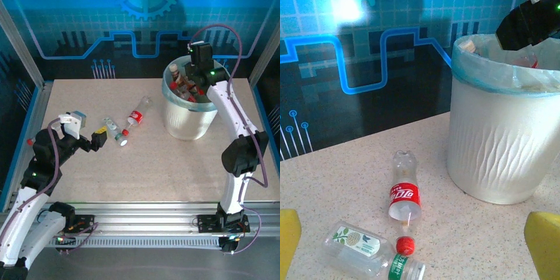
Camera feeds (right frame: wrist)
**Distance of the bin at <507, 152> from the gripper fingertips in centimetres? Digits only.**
35.1

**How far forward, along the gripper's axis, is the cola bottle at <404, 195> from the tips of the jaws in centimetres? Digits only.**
26.5

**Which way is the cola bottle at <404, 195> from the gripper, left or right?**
left

